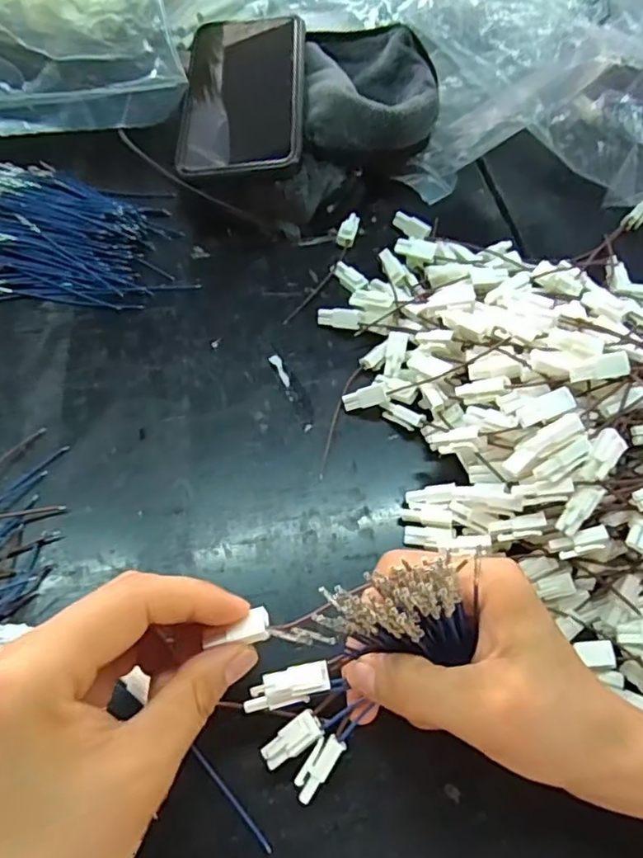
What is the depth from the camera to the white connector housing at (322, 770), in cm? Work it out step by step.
Edge pixels: (342, 740), (300, 803)
Physical span parallel to the image plane ~ 2.9 cm
Span in the image = sqrt((342 - 300)**2 + (803 - 740)**2) = 76 px
Focal length ~ 610 px
Distance = focal length * physical span / span in the image = 610 * 2.9 / 76 = 23.3 cm
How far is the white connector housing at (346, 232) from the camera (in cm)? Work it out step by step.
Edge pixels: (355, 213), (341, 247)
Physical span parallel to the image plane ~ 2.3 cm
Span in the image = sqrt((355 - 341)**2 + (247 - 213)**2) = 37 px
Distance = focal length * physical span / span in the image = 610 * 2.3 / 37 = 37.9 cm
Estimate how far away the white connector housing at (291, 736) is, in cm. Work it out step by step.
Edge pixels: (265, 762), (318, 718)
Physical span parallel to the image plane ~ 2.7 cm
Span in the image = sqrt((318 - 265)**2 + (762 - 718)**2) = 69 px
Distance = focal length * physical span / span in the image = 610 * 2.7 / 69 = 23.9 cm
